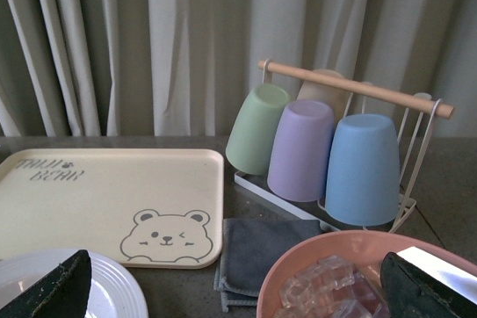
What forward advance puts the fingertips level with the grey cloth located at (255, 242) in cm? Answer in JSON. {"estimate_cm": 25.3}
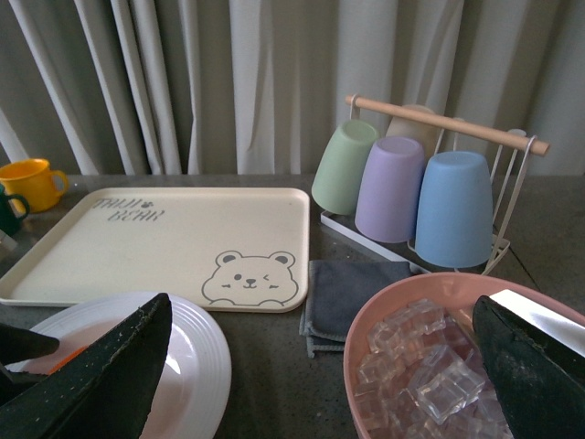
What forward advance puts the fingertips level with the white ridged plate located at (192, 393) in cm? Answer in JSON. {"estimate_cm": 11.6}
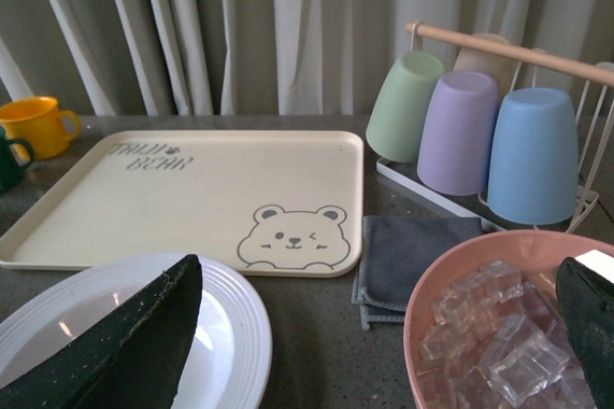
What forward advance puts the fingertips level with the cup rack located at (603, 73) in cm? Answer in JSON. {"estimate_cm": 28.6}
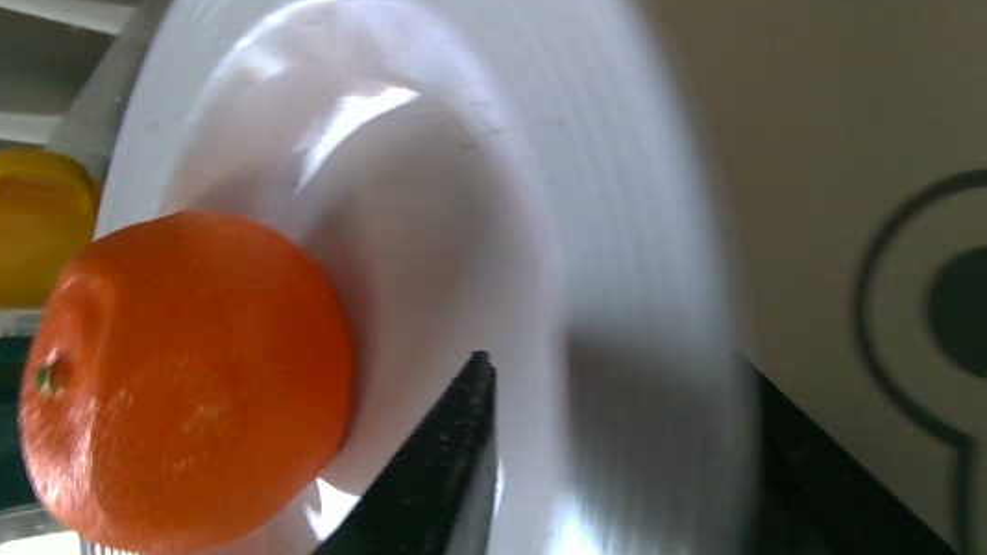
What forward advance puts the fingertips level with the yellow mug located at (23, 200) in cm? Answer in JSON. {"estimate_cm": 19.9}
